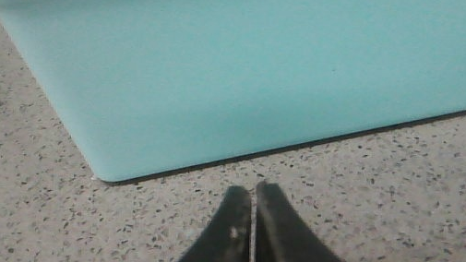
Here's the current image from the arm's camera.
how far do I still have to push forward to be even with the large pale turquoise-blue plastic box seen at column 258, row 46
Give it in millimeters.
About 62 mm
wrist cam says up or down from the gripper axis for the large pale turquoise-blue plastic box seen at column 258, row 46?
Up
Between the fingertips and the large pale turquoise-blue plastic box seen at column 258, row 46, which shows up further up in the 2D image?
The large pale turquoise-blue plastic box seen at column 258, row 46
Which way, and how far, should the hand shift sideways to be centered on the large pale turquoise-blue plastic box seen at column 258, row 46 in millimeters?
5 mm right
